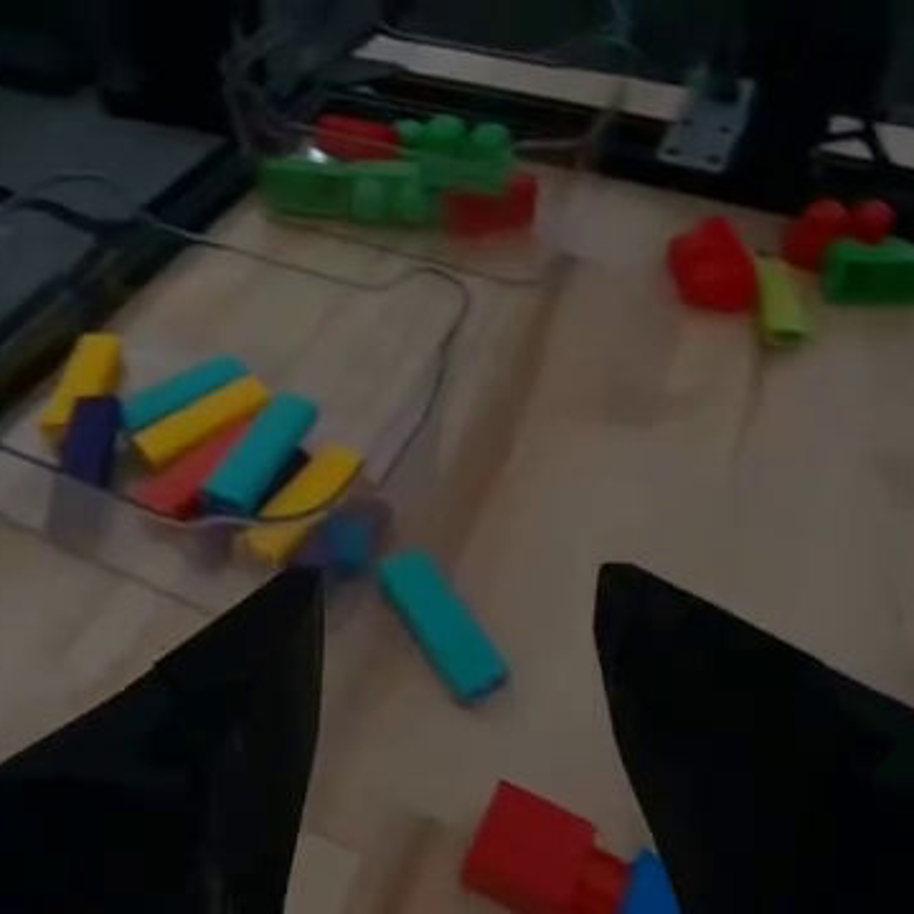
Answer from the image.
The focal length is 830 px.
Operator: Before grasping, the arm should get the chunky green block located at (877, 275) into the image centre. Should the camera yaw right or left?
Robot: right
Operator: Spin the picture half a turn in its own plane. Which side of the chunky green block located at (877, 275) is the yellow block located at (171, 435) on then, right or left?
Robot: right
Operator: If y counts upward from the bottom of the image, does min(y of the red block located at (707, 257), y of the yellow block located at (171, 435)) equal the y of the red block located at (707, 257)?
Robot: no
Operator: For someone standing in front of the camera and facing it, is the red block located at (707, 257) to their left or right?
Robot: left
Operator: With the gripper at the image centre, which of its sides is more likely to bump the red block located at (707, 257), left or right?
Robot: right
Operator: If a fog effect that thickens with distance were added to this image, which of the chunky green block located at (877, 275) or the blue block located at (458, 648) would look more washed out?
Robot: the chunky green block
